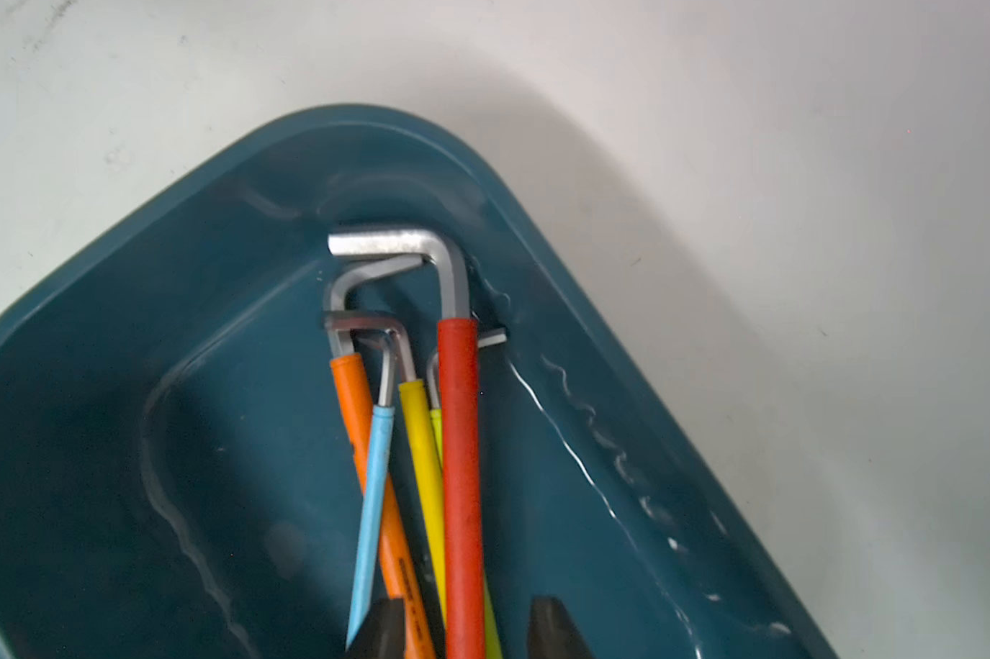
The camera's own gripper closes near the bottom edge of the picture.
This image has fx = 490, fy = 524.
fingertip distance (the red-sleeved hex key seen at (462,481)): 6.1 cm
gripper lateral delta to the storage box seen at (61,444): 11.9 cm to the left
the storage box seen at (61,444) ahead of fingertips along the gripper's axis: 5.4 cm
